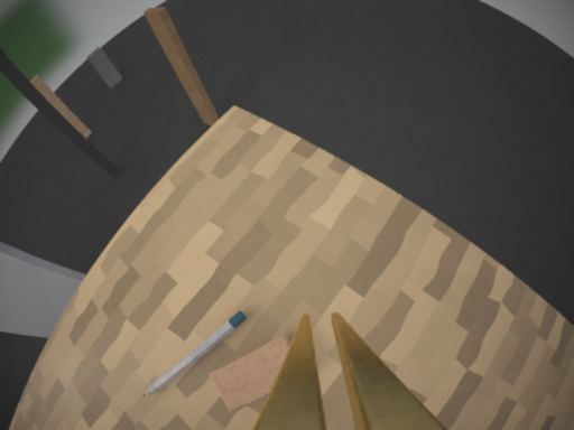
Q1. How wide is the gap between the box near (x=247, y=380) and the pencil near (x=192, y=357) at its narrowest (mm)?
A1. 15 millimetres.

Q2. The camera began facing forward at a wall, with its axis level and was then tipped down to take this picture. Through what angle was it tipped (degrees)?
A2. 66 deg.

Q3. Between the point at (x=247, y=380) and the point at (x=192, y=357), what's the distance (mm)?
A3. 47 millimetres.

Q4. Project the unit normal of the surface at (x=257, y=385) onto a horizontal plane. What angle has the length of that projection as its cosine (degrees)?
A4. 90 deg.

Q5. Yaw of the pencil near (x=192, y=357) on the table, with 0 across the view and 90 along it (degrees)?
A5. 42 deg.

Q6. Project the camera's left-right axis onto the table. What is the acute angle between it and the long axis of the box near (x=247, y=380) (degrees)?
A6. 31 deg.

